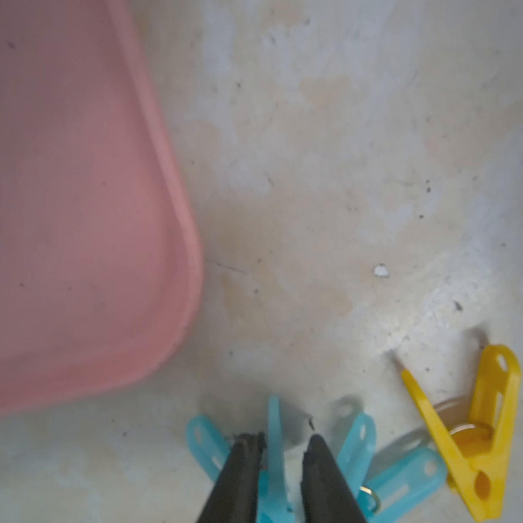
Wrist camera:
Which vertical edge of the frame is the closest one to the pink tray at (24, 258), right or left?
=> Left.
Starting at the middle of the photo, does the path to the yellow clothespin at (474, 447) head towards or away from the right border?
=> Towards.
